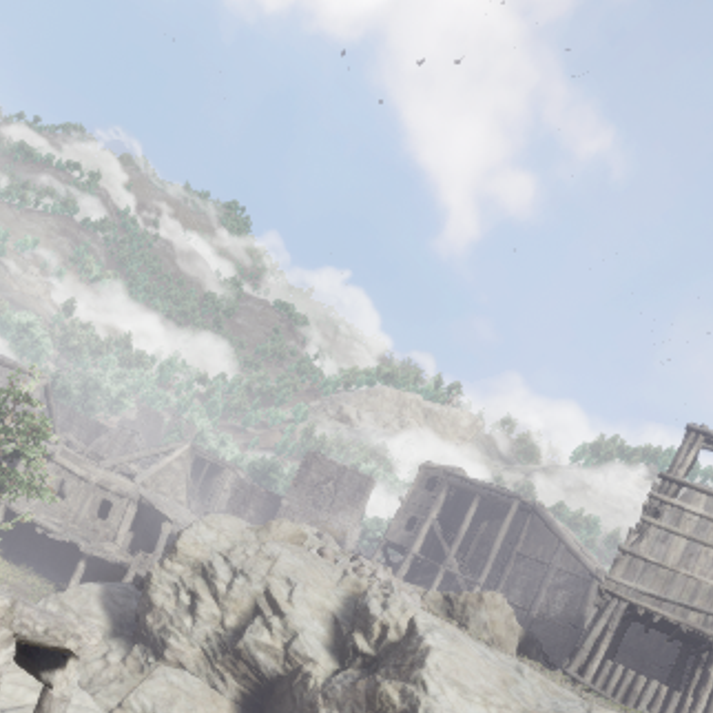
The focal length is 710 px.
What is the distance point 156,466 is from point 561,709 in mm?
24406

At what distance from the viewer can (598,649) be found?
780 inches

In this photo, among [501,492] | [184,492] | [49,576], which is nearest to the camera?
[49,576]

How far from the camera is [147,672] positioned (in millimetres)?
15433

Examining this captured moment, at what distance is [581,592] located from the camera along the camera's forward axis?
3894cm

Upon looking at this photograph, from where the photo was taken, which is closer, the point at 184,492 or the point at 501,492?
the point at 184,492

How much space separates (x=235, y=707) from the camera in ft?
48.7

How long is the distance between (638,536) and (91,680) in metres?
15.7

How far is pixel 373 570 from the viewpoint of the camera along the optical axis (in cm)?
1917

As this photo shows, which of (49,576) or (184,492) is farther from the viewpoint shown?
(184,492)

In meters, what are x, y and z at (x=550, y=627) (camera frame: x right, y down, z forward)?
(10.47, 15.08, 38.53)

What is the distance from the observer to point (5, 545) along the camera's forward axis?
30439 millimetres

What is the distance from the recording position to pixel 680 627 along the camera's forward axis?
64.7 feet

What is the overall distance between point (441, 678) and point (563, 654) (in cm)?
2844

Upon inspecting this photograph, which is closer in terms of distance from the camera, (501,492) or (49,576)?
(49,576)

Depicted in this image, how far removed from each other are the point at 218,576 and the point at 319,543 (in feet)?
15.8

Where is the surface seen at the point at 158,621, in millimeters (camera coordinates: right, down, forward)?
(-4850, 6517, 16040)

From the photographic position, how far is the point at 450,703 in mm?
12094

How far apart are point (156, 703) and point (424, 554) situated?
3084cm

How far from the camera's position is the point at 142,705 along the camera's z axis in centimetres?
1404

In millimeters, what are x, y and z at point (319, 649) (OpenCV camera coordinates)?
(-794, 6460, 14645)

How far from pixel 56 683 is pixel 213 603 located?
7.92 m

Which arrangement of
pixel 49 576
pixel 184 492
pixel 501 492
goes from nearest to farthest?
pixel 49 576 → pixel 184 492 → pixel 501 492
